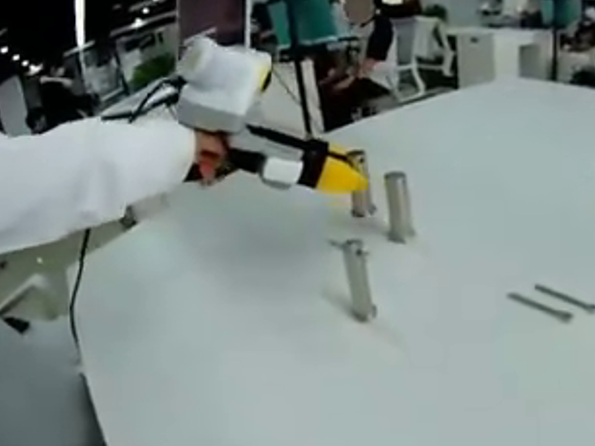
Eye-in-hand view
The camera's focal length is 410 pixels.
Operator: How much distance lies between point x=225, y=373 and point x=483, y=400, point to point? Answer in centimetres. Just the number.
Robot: 17.9
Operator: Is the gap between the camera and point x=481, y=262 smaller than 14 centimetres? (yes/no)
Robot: No.
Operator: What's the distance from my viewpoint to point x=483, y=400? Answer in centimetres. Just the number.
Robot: 20.5
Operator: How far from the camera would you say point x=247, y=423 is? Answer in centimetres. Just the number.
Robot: 23.9
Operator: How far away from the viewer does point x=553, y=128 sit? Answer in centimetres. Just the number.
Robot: 58.9
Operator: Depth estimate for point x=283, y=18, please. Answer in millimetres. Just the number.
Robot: 1838
